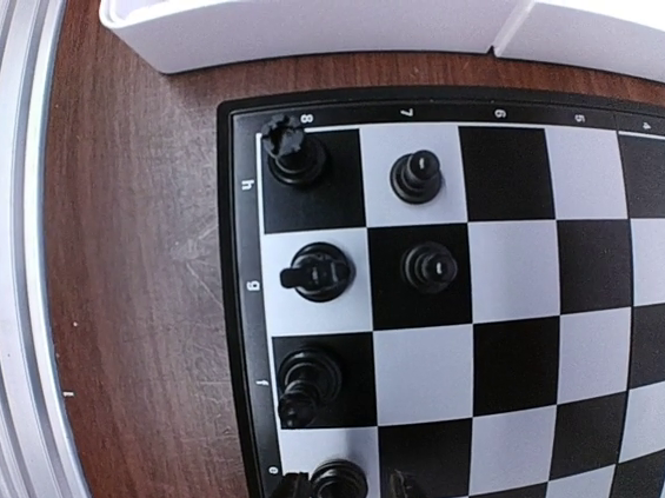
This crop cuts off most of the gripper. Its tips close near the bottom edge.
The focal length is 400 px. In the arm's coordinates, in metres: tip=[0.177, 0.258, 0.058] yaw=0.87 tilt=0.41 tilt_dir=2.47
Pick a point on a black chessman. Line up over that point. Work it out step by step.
Black chessman: pixel (338, 482)
Where the gripper would land: (350, 446)
Gap right in the image ≈ -0.003 m
Gap up in the image ≈ -0.005 m
Image right, in the arm's axes = (cos(yaw), sin(yaw)) = (cos(0.87), sin(0.87)) = (0.645, 0.764)
Image up, in the arm's axes = (-sin(yaw), cos(yaw)) = (-0.764, 0.645)
Move = gap right · image right + gap up · image up = -0.003 · (0.645, 0.764) + (-0.005) · (-0.764, 0.645) = (0.002, -0.006) m
Target = tip + move = (0.177, 0.258) + (0.002, -0.006) = (0.179, 0.252) m
Distance to move = √(0.002² + (-0.006)²) = 0.006 m
Lined up already (within 0.02 m)? 0.006 < 0.02, so yes
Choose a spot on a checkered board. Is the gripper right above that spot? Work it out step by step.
Checkered board: pixel (542, 391)
Where the gripper would land: (350, 446)
Gap right in the image ≈ 0.065 m
Gap up in the image ≈ 0.014 m
Image right, in the arm's axes = (cos(yaw), sin(yaw)) = (cos(0.87), sin(0.87)) = (0.645, 0.764)
Image up, in the arm's axes = (-sin(yaw), cos(yaw)) = (-0.764, 0.645)
Move = gap right · image right + gap up · image up = 0.065 · (0.645, 0.764) + 0.014 · (-0.764, 0.645) = (0.031, 0.059) m
Target = tip + move = (0.177, 0.258) + (0.031, 0.059) = (0.208, 0.317) m
Distance to move = √(0.031² + 0.059²) = 0.067 m
Lined up (within 0.02 m)? 0.067 ≥ 0.02, so no
